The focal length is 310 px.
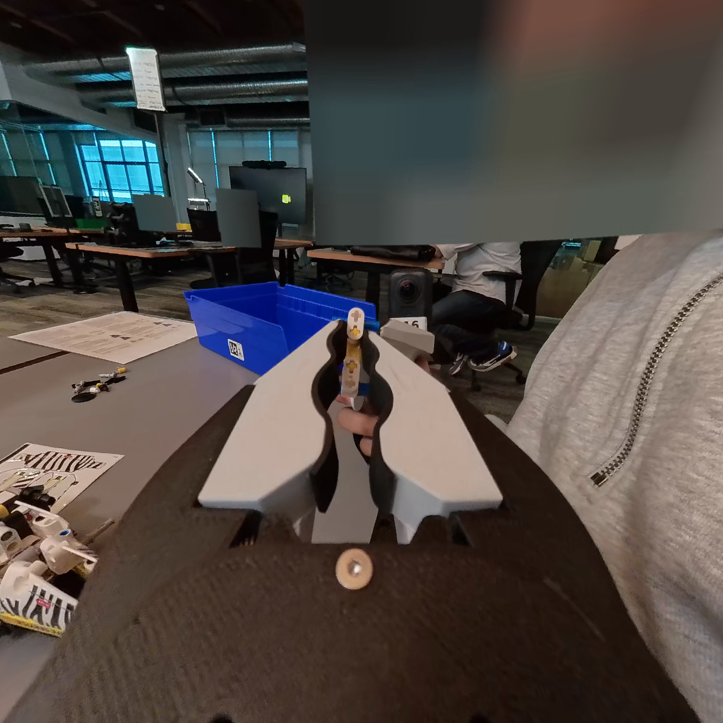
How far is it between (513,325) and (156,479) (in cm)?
211.2

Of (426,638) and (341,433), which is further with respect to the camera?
(341,433)

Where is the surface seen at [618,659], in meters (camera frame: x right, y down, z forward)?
(0.036, 0.042, 0.044)

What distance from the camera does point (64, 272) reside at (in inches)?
165.33

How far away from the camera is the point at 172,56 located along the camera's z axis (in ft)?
13.517

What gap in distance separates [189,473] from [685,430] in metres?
0.156

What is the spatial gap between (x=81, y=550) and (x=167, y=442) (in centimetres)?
17.5

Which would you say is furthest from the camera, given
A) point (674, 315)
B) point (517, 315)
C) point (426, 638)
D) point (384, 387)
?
point (517, 315)

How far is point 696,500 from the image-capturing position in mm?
92

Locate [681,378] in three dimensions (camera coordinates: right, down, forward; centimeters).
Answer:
(12.6, 0.7, 12.2)

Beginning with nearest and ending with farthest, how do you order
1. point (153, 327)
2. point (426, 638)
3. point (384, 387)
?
1. point (426, 638)
2. point (384, 387)
3. point (153, 327)

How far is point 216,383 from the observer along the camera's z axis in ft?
1.524

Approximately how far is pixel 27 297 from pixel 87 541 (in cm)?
468.4

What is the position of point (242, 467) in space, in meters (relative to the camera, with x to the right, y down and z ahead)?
(-0.028, 0.024, 0.071)

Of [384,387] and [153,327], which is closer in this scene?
[384,387]

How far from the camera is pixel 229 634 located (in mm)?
43

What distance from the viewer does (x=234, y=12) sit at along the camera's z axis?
352.8 cm

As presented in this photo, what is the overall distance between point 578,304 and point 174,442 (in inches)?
16.52

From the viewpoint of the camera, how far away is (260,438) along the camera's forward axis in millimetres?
78

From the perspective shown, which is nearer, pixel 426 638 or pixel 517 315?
pixel 426 638

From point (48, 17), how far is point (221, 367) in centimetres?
641.5

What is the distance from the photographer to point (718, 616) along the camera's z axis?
77 millimetres

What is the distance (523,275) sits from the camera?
6.194ft
